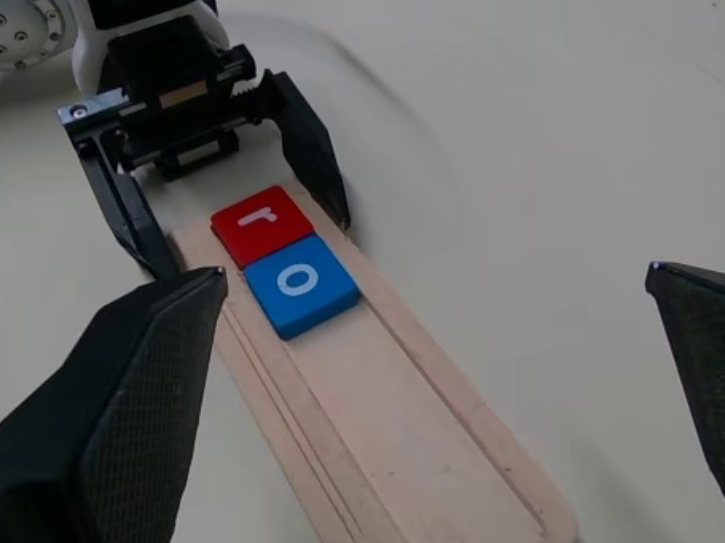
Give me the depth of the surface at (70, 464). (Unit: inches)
About 2 inches

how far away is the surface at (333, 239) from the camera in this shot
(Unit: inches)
About 10 inches

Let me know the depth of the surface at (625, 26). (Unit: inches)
About 14 inches

